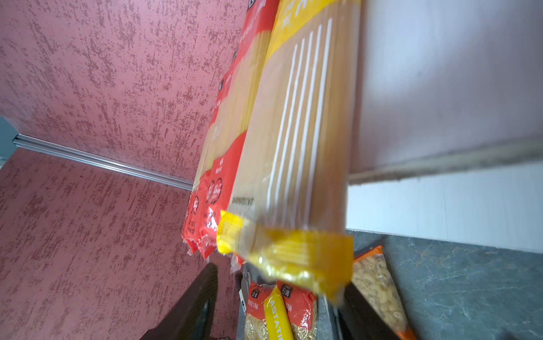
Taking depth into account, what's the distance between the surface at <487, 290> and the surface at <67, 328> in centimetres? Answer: Measured point to point, the surface at <487, 290> and the surface at <67, 328> are 105.8 centimeters apart.
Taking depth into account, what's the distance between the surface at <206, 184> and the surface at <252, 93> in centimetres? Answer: Measured point to point, the surface at <206, 184> and the surface at <252, 93> are 10.1 centimeters apart.
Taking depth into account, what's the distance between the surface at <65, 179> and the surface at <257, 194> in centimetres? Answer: Measured point to point, the surface at <65, 179> and the surface at <257, 194> are 100.9 centimeters apart.
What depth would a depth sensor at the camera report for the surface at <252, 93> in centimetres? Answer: The surface at <252, 93> lies at roughly 16.2 centimeters from the camera.
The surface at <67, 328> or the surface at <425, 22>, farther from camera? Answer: Of the surface at <67, 328> and the surface at <425, 22>, the one with the larger depth is the surface at <67, 328>.
